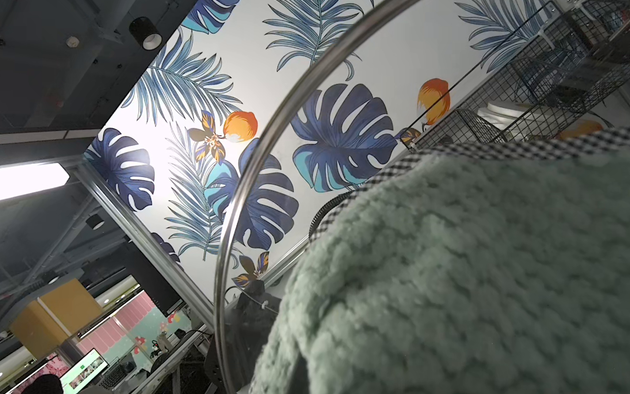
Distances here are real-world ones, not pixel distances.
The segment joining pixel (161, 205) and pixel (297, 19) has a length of 54cm.
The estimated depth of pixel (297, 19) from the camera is 63cm.
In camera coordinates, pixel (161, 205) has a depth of 79cm.
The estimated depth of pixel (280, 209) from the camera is 75cm.
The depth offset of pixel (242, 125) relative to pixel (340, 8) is 9cm.
